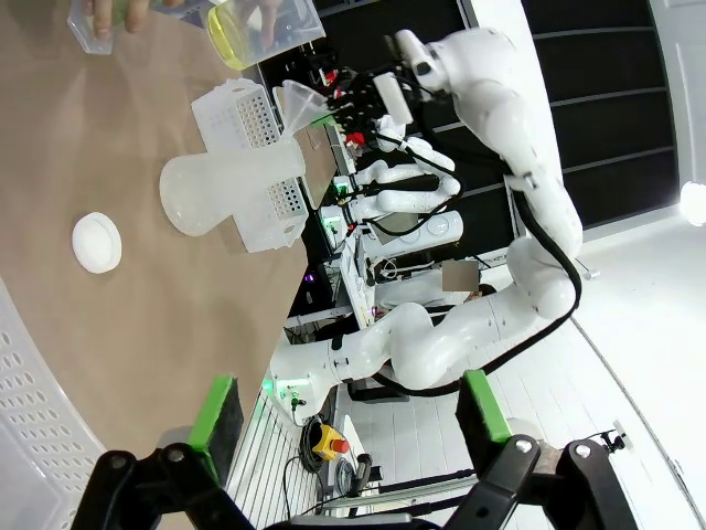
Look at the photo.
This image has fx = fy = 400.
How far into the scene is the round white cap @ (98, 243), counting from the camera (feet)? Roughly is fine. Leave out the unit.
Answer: 1
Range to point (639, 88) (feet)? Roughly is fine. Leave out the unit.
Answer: 11
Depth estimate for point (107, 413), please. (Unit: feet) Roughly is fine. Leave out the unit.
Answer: 1
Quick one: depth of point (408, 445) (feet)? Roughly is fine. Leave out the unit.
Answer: 9
